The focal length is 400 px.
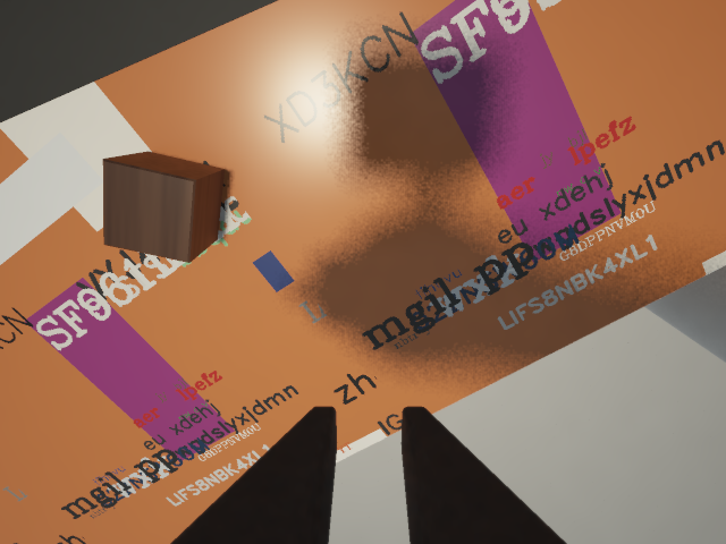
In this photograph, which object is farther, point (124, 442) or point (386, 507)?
point (386, 507)

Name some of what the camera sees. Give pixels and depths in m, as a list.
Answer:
- cube [161, 205]: 0.129 m

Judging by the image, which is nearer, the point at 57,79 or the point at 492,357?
the point at 57,79

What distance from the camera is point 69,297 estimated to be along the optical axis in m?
0.17

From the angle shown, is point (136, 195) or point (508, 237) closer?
point (136, 195)

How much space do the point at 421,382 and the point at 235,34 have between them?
0.523ft

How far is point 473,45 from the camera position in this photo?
0.449 feet

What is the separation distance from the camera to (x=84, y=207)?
0.520ft

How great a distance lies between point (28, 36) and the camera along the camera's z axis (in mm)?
136

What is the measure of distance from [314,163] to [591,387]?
4.173 ft

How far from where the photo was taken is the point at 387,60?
0.455 ft

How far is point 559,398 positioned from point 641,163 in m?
1.20

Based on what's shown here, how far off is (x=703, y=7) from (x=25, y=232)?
10.32 inches

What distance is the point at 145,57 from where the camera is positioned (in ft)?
0.45

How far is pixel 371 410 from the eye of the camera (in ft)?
0.64

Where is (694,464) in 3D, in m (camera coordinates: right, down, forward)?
(1.050, 0.609, 1.263)

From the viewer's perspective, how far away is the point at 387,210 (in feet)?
0.52

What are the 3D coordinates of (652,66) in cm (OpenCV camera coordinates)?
(10.1, -7.2, 13.9)
